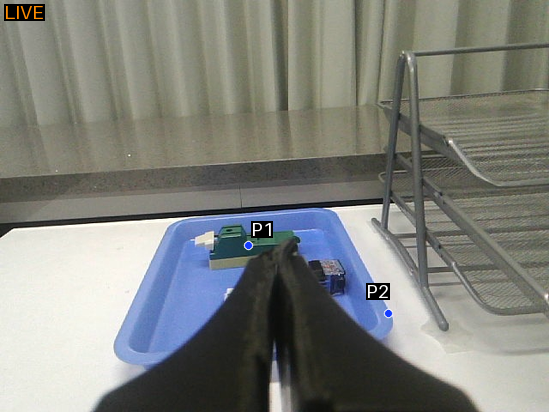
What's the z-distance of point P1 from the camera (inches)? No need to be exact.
Roughly 22 inches

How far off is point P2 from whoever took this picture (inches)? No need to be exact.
Roughly 16 inches

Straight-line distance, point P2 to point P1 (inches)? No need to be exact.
Roughly 8 inches

